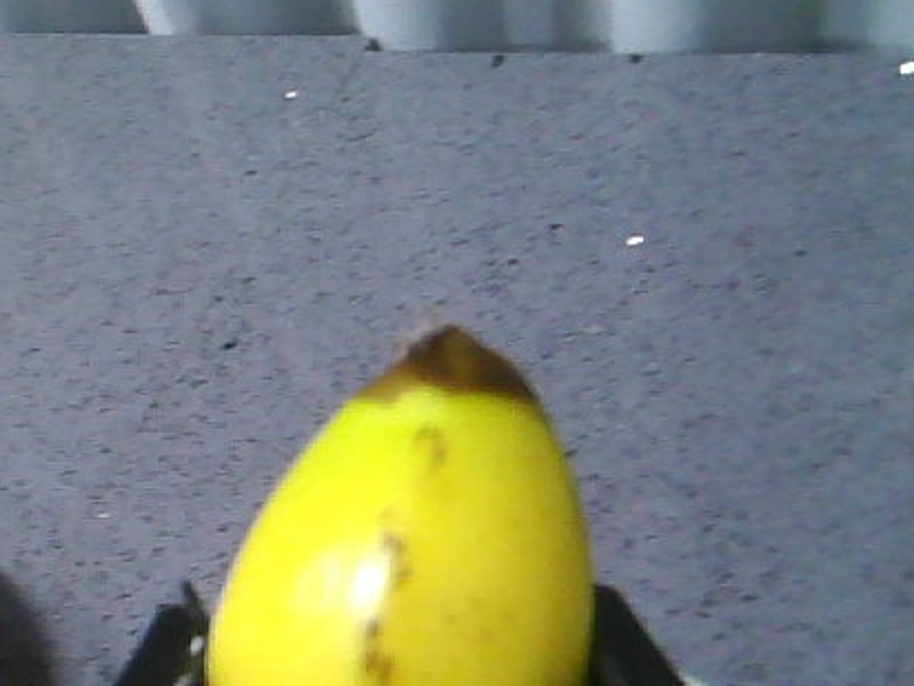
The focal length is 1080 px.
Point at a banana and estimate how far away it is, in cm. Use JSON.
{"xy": [402, 636], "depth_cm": 8.3}
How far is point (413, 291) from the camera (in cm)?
43.4
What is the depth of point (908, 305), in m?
0.37
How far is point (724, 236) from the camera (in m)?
0.41
